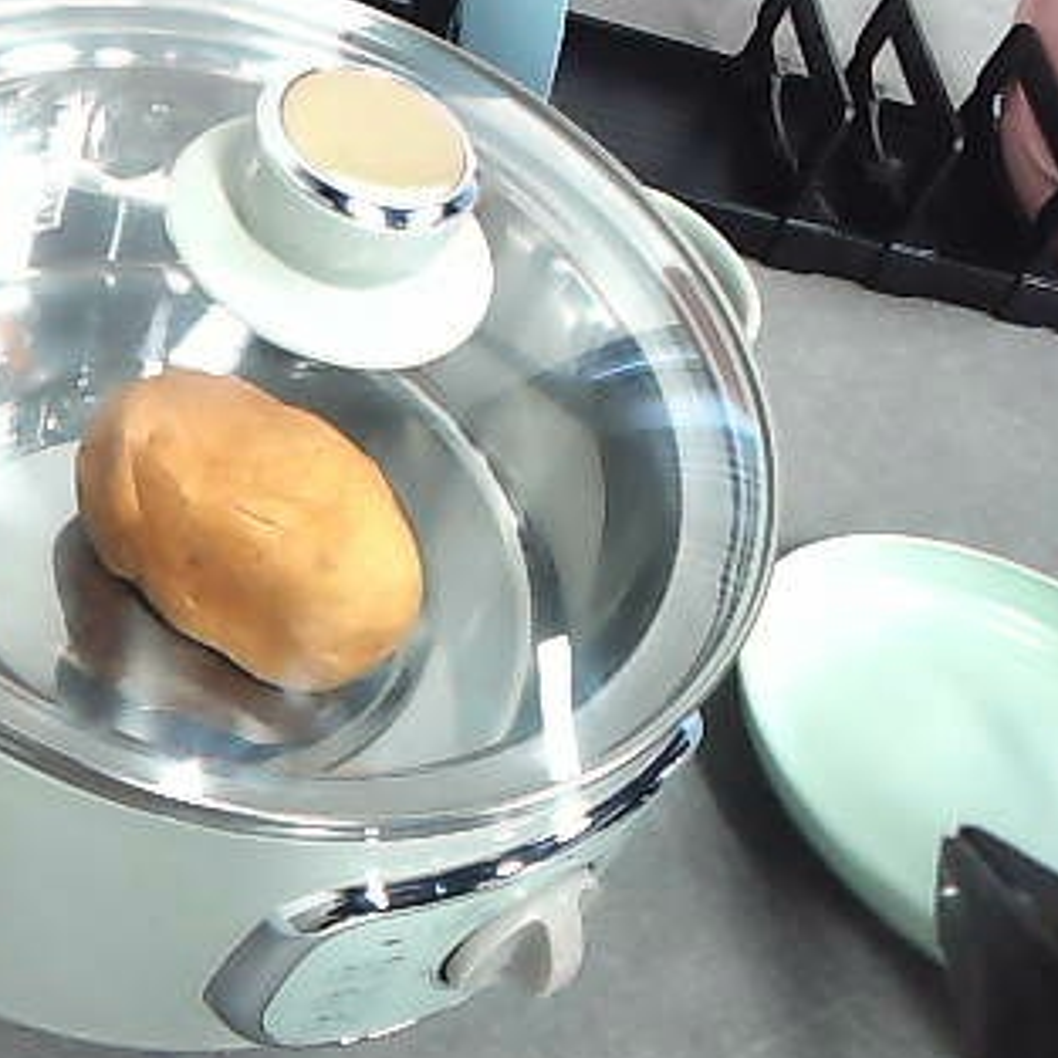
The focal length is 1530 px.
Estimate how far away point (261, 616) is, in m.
0.36
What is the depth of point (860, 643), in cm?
54.4
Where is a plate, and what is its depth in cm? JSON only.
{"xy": [927, 687], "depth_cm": 54.3}
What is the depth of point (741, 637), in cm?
34.4
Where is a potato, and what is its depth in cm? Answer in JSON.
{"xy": [231, 501], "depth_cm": 35.6}
